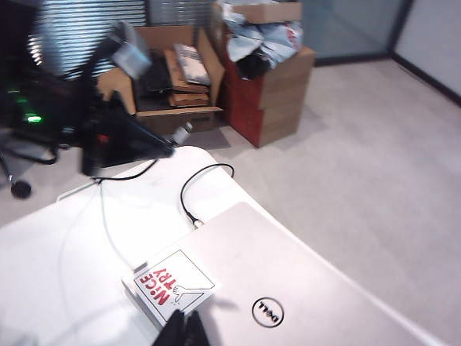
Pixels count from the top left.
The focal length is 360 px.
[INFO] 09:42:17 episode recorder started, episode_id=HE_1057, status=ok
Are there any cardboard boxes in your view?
Yes, there are cardboard boxes on the floor beyond the table.

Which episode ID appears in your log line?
HE_1057

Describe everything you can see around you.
A closed Dell laptop lies on a white table, with a small white box reading 'NICE TRY' by its edge and a black cable plugged in nearby. A blurry dark device with a green light is on the left. Behind the table, cardboard boxes holding various items stand on a pale grey floor.

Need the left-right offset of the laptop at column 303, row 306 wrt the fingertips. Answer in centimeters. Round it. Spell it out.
right by eleven centimetres

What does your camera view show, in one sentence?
It shows a white table with a closed Dell laptop and a small 'NICE TRY' box on it, with cardboard boxes on the floor behind.

